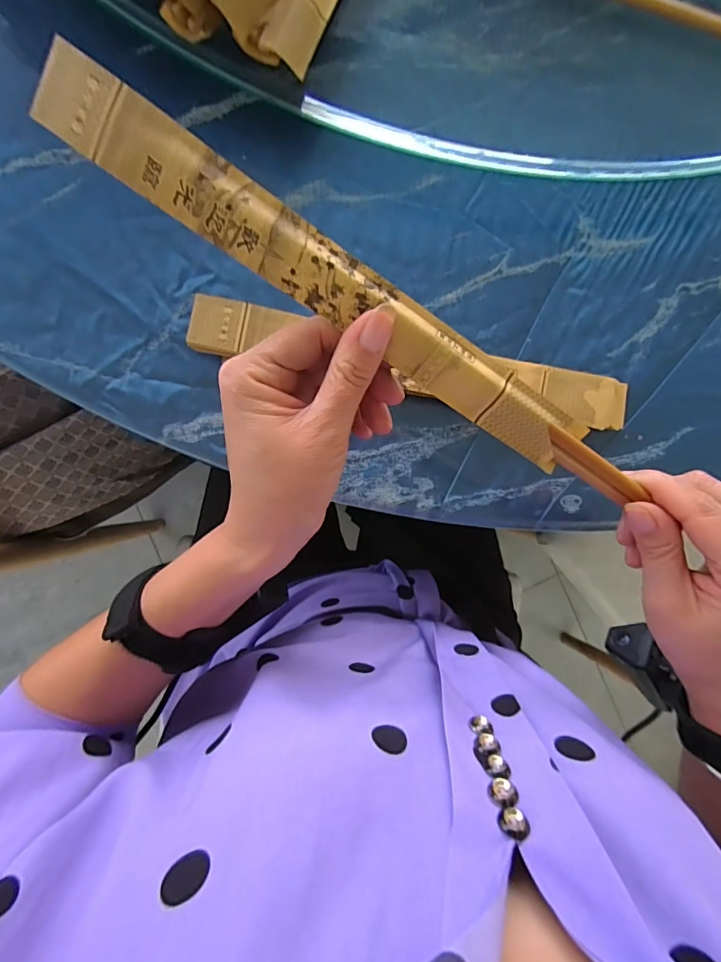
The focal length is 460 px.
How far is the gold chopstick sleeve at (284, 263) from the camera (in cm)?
19.7
